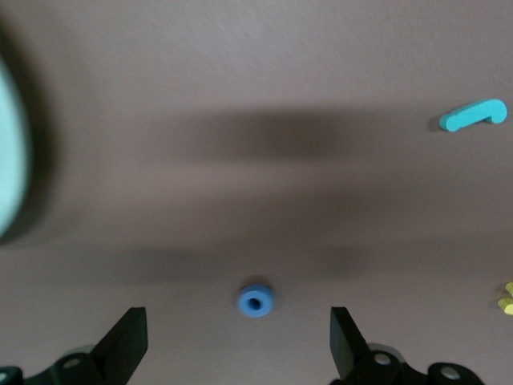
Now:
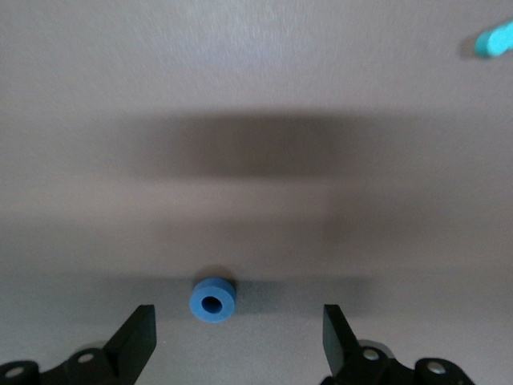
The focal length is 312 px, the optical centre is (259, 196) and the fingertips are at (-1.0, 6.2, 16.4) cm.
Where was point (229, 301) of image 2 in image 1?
[267, 301]
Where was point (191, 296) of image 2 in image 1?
[239, 298]
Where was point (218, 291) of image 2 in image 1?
[258, 294]
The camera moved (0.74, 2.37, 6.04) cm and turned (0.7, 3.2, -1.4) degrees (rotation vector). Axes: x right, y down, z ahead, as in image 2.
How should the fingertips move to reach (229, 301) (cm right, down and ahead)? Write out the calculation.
In image 1: (267, 301)
Lens distortion: small
Without the rotation = (267, 301) rotated by (-0.7, -3.2, 1.4) degrees = (247, 305)
Disparity in x = 247 − 229 = 18 px
Pixels from centre = 247 − 259 = -12 px
Depth = (focal length × move right − pixels from centre × move ahead) ÷ disparity = (312 × 0.74 − (-12) × 6.04) ÷ 18 = (230.88 − (-72.48)) ÷ 18 = 303.36 ÷ 18 = 16.9 cm
Right of the camera = (x − centre x) × depth ÷ focal length = (229 − 259) × 16.9 ÷ 312 = -1.6 cm
Down from the camera = (y − centre y) × depth ÷ focal length = (301 − 196) × 16.9 ÷ 312 = 5.7 cm
Offset = (right, down, depth) − fingertips = (-1.6, 5.7, 16.9) − (-1.0, 6.2, 16.4) = (-0.6, -0.5, 0.5) cm
If I closed now, would that point be between the fingertips? maybe
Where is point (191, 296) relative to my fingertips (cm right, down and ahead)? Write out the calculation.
In image 1: (239, 298)
Lens distortion: small
Without the rotation = (239, 298) rotated by (-0.7, -3.2, 1.4) degrees = (219, 302)
Disparity in x = 219 − 191 = 28 px
Pixels from centre = 219 − 259 = -40 px
Depth = (focal length × move right − pixels from centre × move ahead) ÷ disparity = (312 × 0.74 − (-40) × 6.04) ÷ 28 = (230.88 − (-241.6)) ÷ 28 = 472.48 ÷ 28 = 16.9 cm
Right of the camera = (x − centre x) × depth ÷ focal length = (191 − 259) × 16.9 ÷ 312 = -3.7 cm
Down from the camera = (y − centre y) × depth ÷ focal length = (296 − 196) × 16.9 ÷ 312 = 5.4 cm
Offset = (right, down, depth) − fingertips = (-3.7, 5.4, 16.9) − (-1.0, 6.2, 16.4) = (-2.7, -0.8, 0.5) cm
If I closed now, would that point be between the fingertips? maybe
